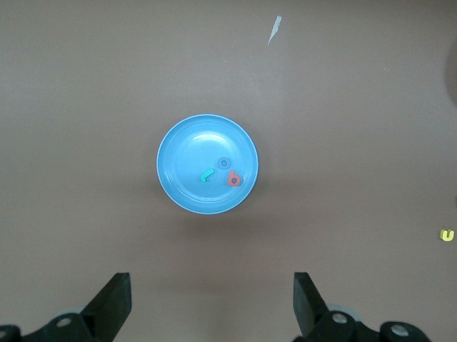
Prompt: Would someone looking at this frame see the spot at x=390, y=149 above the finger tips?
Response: yes

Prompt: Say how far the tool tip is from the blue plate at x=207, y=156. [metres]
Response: 0.404m

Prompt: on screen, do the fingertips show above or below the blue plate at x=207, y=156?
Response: below

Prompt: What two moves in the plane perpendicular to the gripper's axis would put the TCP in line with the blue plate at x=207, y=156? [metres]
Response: left by 0.037m / up by 0.063m

